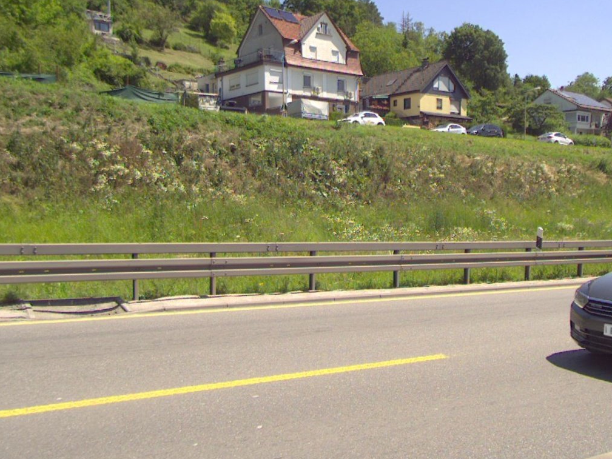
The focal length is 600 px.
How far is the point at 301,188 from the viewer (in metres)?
25.1

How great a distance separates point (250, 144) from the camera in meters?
26.7

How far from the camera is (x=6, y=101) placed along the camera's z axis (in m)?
22.1

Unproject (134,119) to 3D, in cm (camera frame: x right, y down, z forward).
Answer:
(-719, -443, 2492)

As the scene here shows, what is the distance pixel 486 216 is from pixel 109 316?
945 inches

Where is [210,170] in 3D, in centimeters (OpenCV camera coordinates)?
(-375, -223, 2347)

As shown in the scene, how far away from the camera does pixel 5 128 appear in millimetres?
20335

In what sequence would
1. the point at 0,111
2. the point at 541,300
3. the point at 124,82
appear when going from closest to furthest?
the point at 541,300
the point at 0,111
the point at 124,82

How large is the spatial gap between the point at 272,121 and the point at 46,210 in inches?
580

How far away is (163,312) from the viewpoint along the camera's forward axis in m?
8.28

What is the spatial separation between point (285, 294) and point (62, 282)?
386 cm

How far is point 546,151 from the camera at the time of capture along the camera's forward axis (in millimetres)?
49285

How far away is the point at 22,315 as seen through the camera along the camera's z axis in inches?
310

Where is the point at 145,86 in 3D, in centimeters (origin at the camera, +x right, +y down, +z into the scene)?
(-1247, -1067, 4606)

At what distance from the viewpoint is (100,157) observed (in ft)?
67.4

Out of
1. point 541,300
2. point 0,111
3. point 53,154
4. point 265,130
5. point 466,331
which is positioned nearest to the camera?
point 466,331

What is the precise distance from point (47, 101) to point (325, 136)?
12462mm

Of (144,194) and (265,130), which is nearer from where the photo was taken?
(144,194)

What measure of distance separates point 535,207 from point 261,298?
31.0m

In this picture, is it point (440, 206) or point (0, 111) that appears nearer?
point (0, 111)

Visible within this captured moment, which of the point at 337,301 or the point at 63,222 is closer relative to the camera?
the point at 337,301

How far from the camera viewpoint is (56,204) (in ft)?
60.4

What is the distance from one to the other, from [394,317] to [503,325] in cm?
143
